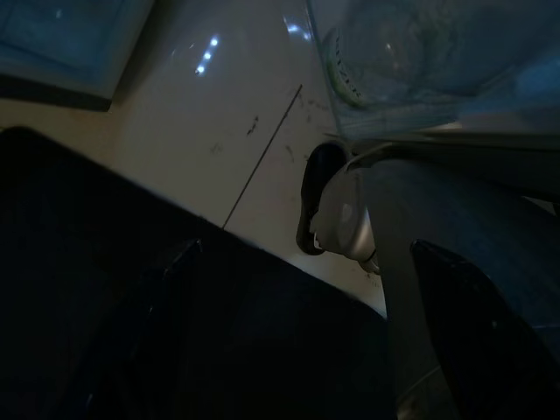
- proximity winner pixel (x=352, y=227) vs pixel (x=145, y=206): pixel (x=352, y=227)
- pixel (x=129, y=60) distance from viewpoint (millimeters): 542
- distance from camera to pixel (x=196, y=45) (millimeters): 549
- distance between pixel (x=145, y=206) and pixel (x=129, y=60) (millimeters): 231
- pixel (x=56, y=130) z-depth (millimeters): 575
